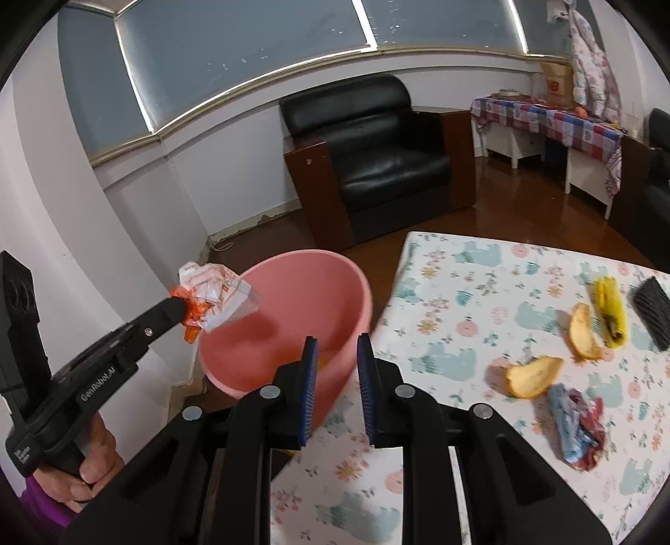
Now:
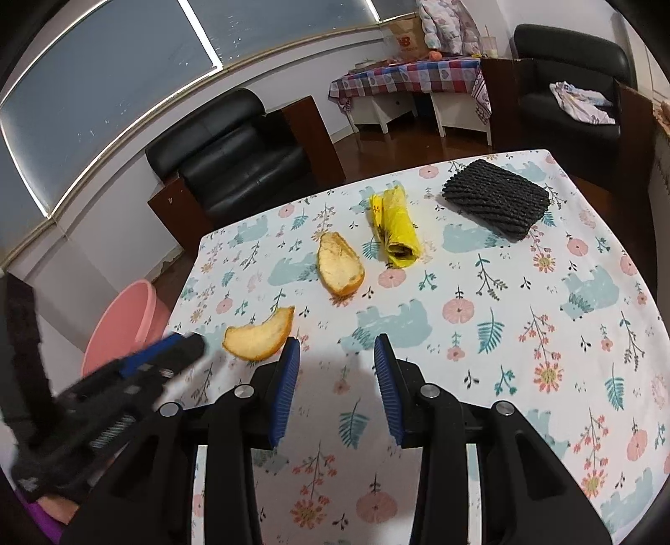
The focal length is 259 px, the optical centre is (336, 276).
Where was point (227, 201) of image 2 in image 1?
[365, 184]
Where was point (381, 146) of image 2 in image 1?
[506, 179]
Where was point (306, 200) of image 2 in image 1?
[539, 250]
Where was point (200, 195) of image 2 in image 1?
[336, 168]
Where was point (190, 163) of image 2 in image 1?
[325, 131]
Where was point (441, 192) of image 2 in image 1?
[630, 292]
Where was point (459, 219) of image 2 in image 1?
[638, 321]
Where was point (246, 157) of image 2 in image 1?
[385, 145]
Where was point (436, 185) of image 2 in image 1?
[626, 283]
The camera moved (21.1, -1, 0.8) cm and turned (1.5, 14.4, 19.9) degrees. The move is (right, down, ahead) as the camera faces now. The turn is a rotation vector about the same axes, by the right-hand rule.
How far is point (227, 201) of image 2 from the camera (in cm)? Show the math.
Same point in image 1: (365, 184)
Lens distortion: too large to triangulate
Depth ≈ 105.2 cm
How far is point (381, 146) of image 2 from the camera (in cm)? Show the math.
Same point in image 1: (506, 179)
Lens distortion: too large to triangulate
Depth ≈ 164.0 cm
